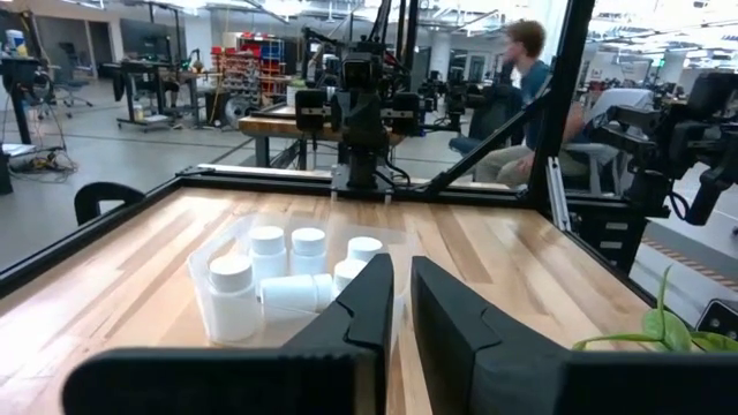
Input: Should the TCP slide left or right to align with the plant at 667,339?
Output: right
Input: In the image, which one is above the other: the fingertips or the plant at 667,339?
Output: the fingertips
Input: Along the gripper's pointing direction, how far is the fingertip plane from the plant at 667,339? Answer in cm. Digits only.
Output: 21.4
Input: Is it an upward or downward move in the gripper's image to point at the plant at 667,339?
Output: down
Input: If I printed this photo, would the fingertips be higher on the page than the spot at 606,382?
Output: yes
